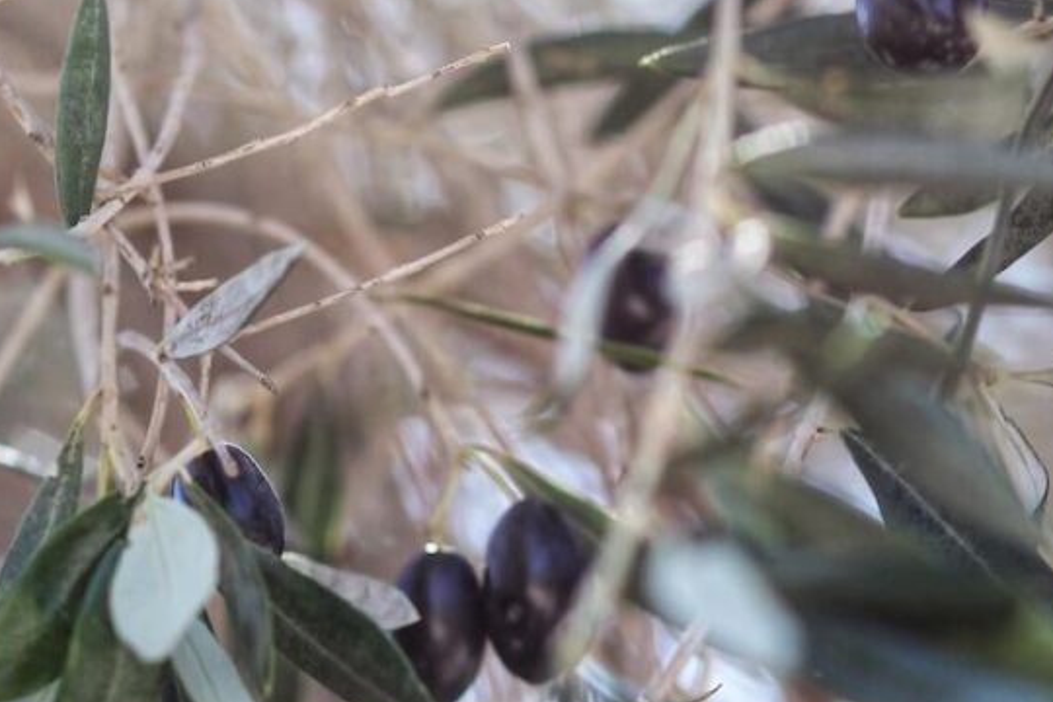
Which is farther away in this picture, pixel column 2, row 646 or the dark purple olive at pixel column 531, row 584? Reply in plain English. When pixel column 2, row 646 and the dark purple olive at pixel column 531, row 584 are compared by camera distance, the farther is the dark purple olive at pixel column 531, row 584.
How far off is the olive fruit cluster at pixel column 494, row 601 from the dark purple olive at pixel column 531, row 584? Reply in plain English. The straight-line distance between the dark purple olive at pixel column 531, row 584 and the olive fruit cluster at pixel column 494, row 601 is 0.6 cm.
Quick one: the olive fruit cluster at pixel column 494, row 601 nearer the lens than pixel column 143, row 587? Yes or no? no
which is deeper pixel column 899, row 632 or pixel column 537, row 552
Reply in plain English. In this photo, of pixel column 899, row 632 and pixel column 537, row 552, the more distant one is pixel column 537, row 552.
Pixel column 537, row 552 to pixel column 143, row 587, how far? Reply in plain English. The distance of pixel column 537, row 552 from pixel column 143, row 587 is about 7.5 cm.
